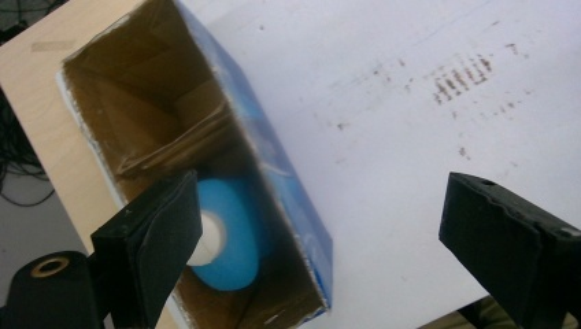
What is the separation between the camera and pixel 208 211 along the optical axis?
0.190 metres

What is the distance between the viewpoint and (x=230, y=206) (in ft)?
0.669

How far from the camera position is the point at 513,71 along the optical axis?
337 mm

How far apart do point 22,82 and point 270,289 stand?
0.445 m

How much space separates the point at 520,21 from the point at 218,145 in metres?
0.366

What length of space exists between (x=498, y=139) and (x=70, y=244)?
139.5 centimetres

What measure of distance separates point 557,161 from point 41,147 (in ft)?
2.178

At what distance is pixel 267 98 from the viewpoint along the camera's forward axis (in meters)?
0.366

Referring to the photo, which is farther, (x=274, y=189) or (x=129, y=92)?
(x=129, y=92)

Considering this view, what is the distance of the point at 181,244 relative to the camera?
3.38 inches

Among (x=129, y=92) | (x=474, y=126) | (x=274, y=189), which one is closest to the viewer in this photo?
(x=274, y=189)

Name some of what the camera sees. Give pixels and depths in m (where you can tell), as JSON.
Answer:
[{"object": "bottle", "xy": [237, 236], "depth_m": 0.202}, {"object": "box", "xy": [291, 199]}]

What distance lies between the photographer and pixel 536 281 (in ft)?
0.204

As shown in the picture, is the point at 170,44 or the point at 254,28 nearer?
the point at 170,44

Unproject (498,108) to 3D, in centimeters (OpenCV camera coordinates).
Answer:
(23.9, -6.5, 34.0)

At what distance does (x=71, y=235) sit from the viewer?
1.139 m

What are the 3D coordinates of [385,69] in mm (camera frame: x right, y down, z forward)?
(112, -113, 351)

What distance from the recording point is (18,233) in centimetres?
116.2
